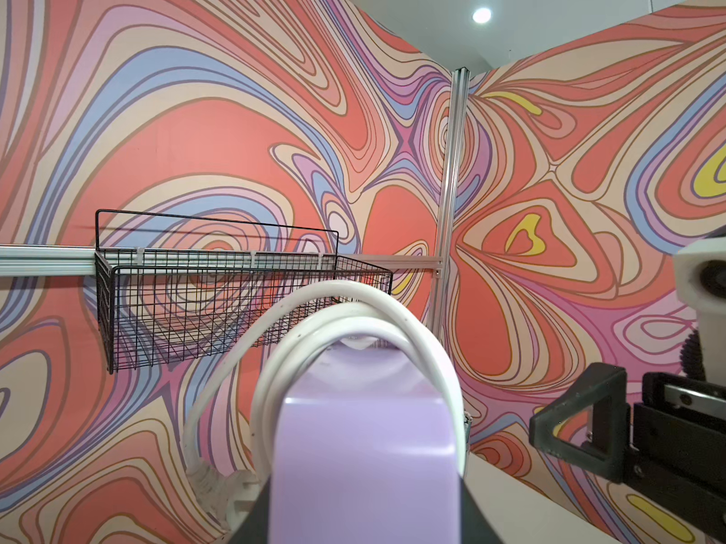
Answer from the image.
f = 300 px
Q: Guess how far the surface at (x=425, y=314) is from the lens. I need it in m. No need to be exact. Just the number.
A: 0.92
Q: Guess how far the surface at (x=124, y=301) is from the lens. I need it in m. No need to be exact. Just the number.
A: 0.41
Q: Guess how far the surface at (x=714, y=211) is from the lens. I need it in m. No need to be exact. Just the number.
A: 0.53
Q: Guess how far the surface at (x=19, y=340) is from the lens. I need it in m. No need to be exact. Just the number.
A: 0.35
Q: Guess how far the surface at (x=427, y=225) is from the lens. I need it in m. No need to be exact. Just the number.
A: 0.88
